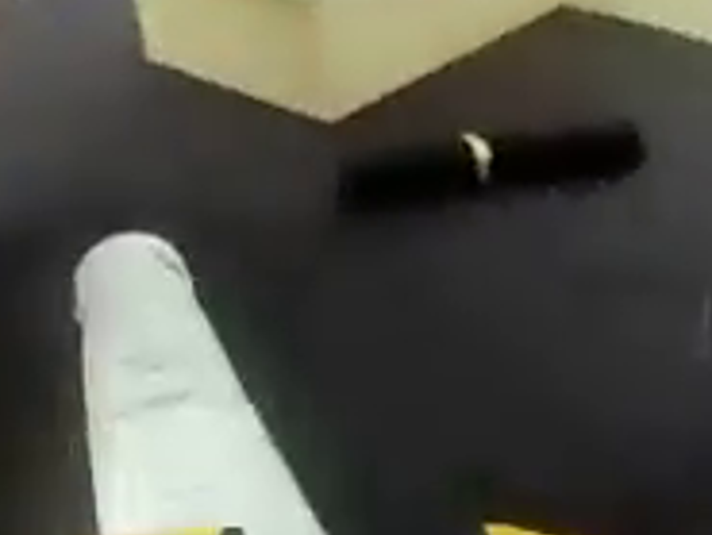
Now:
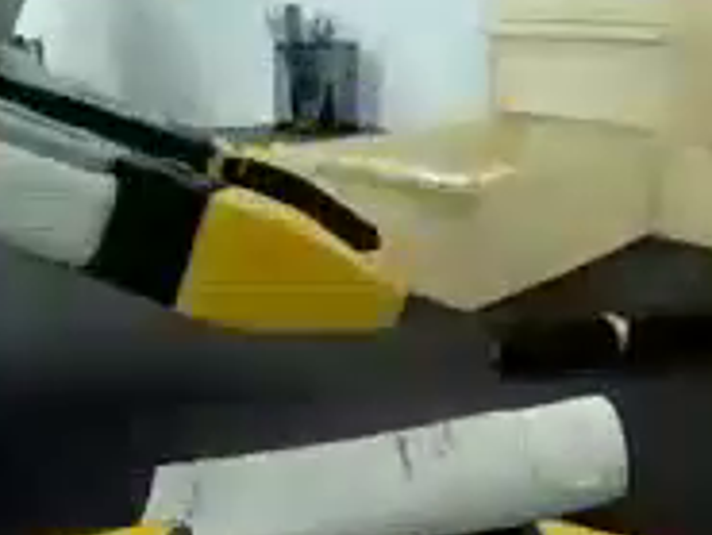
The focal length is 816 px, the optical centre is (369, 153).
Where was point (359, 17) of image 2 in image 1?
out of view
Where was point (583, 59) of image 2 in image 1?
out of view
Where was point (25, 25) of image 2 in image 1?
out of view
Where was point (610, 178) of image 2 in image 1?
out of view
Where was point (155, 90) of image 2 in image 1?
out of view
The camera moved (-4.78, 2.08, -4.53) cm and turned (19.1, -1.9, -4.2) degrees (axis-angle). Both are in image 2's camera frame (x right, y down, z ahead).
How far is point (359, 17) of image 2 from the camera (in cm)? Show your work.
Same point in image 1: out of view, so can't triangulate
Depth by eye ≈ 92.8 cm
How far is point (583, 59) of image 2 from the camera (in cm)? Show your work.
Same point in image 1: out of view, so can't triangulate
Depth by eye ≈ 47.4 cm
